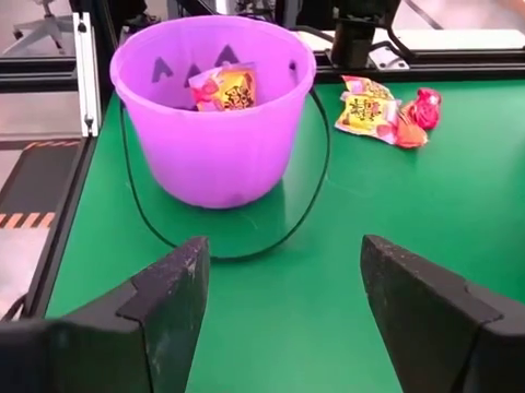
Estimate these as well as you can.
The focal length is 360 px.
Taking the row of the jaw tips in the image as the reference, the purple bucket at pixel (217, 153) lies above it.
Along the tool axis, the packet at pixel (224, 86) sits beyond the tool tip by 298 millimeters.
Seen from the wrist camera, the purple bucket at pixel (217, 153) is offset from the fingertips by 37 millimeters left.
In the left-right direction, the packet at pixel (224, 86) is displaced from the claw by 39 millimeters left.
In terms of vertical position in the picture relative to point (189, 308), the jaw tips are further up.
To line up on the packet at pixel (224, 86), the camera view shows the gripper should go up.
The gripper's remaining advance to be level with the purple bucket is 177 millimeters.
